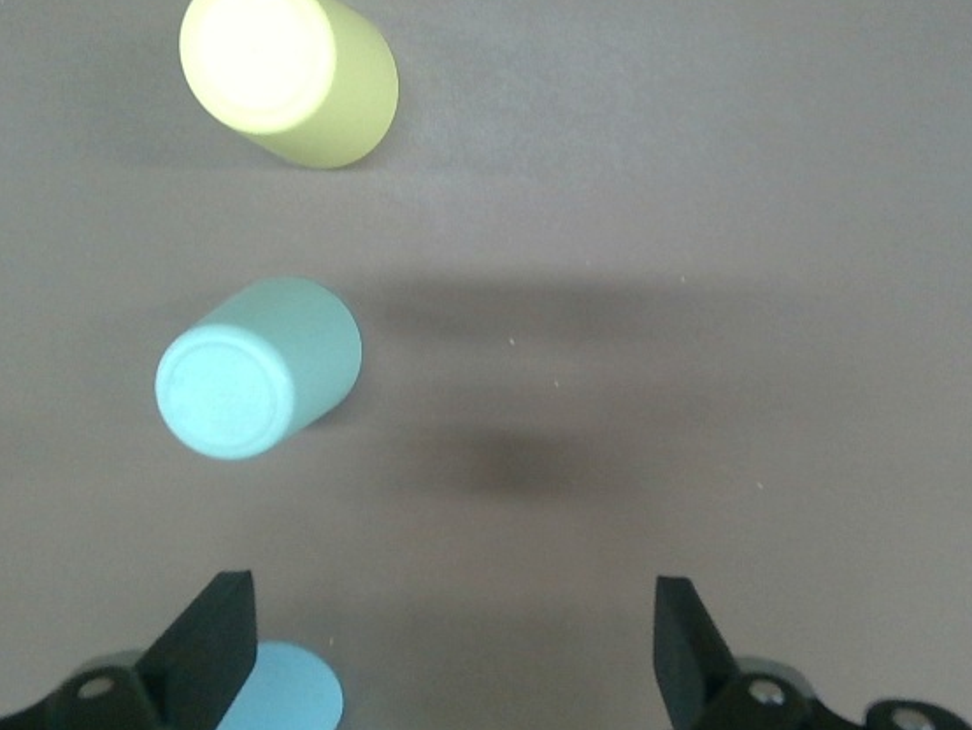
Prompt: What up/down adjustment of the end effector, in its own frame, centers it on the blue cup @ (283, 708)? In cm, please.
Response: Go 15.2 cm down.

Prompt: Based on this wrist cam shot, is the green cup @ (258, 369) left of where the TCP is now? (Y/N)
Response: Y.

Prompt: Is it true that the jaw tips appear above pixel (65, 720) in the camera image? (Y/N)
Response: Y.

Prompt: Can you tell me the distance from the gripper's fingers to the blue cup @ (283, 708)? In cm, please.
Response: The gap is 25.3 cm.

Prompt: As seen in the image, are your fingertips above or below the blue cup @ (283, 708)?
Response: In the image, the fingertips are above the blue cup @ (283, 708).

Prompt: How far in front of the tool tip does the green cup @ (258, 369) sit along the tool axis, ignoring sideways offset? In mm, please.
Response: 107 mm along the approach axis.

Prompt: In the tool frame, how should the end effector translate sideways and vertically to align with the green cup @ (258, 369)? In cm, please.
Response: Go 8.5 cm left and 3.8 cm up.

